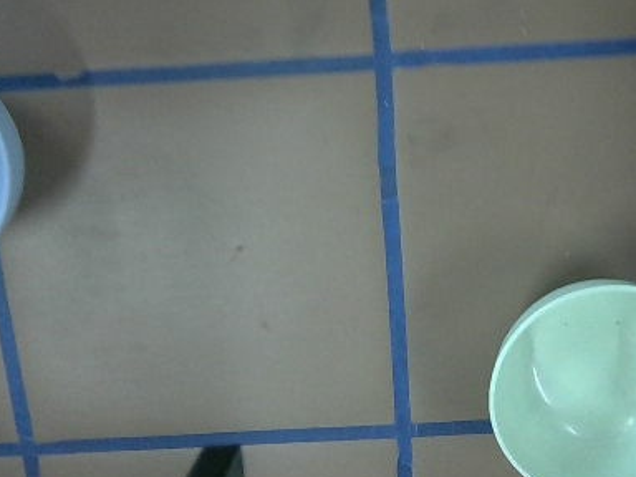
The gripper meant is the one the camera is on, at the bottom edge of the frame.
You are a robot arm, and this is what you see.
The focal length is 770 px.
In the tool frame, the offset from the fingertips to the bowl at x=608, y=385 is 10.7 cm right, 10.3 cm down and 30.9 cm forward.
